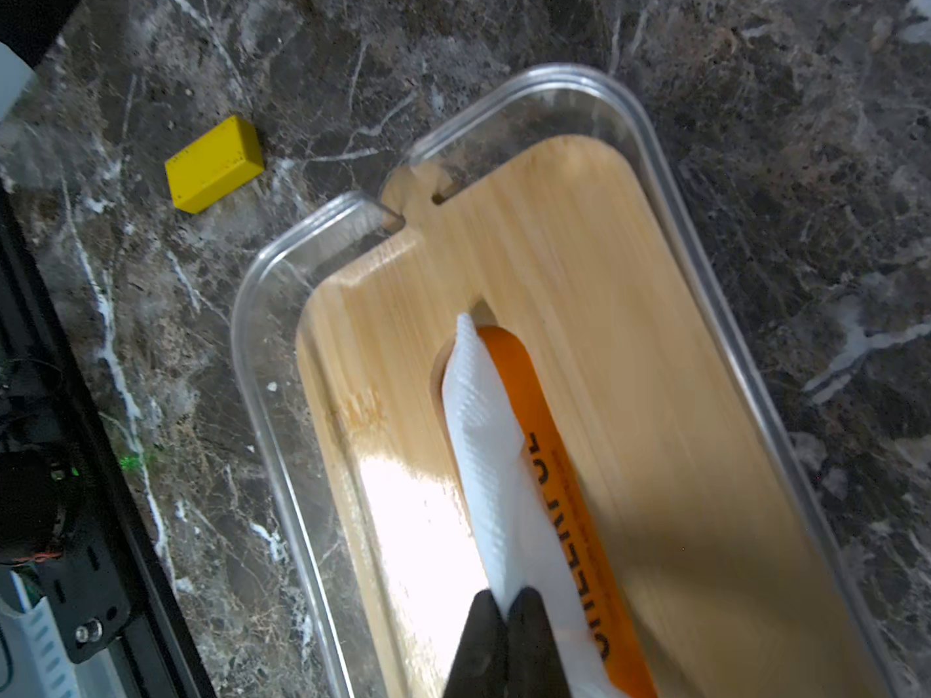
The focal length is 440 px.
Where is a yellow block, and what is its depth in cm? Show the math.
Location: (220, 160)
Edge pixels: (171, 192), (257, 137)
Apparent size = √((257 − 171)² + (192 − 137)²) = 102 px
Real size ≈ 6.2 cm
Depth = focal length × real size ÷ apparent size = 440 × 6.2 ÷ 102 = 26.7 cm
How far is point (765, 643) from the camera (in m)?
0.094
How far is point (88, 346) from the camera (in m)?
0.304
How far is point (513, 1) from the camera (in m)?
0.214
